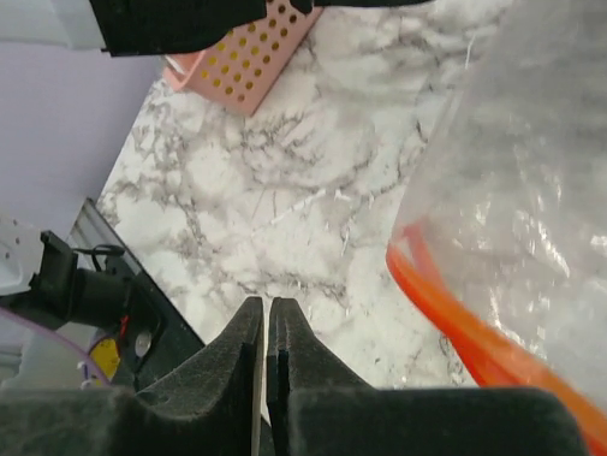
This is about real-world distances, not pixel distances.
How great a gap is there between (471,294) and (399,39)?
0.711 ft

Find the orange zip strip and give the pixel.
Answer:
[469, 333]

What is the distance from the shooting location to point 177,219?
0.54m

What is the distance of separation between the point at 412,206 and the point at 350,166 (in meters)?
0.07

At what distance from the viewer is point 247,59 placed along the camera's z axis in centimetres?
45.4

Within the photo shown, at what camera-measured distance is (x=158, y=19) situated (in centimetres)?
20.7

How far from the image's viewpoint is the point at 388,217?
0.33m

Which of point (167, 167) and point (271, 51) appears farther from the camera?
point (167, 167)

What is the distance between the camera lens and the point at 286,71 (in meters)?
0.48

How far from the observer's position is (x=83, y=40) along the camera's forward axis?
216mm

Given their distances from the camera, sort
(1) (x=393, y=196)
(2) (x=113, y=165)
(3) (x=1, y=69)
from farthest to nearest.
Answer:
(2) (x=113, y=165)
(3) (x=1, y=69)
(1) (x=393, y=196)

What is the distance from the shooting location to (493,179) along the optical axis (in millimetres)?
286

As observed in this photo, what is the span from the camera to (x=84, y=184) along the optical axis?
2.510ft

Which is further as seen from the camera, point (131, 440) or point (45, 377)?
point (45, 377)

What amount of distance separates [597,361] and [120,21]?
267 millimetres

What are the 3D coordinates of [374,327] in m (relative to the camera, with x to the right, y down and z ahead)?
(0.046, 0.066, 0.310)

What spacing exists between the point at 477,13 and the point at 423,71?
5.0 centimetres

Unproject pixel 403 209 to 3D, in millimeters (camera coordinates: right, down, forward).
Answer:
(68, -12, 325)
